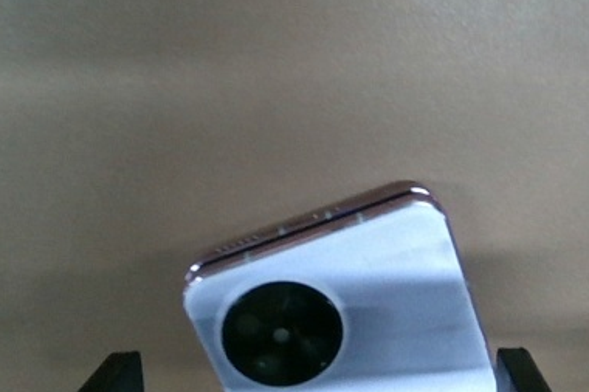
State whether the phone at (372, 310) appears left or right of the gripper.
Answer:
right
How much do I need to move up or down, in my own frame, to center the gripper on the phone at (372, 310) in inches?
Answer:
0.5 up
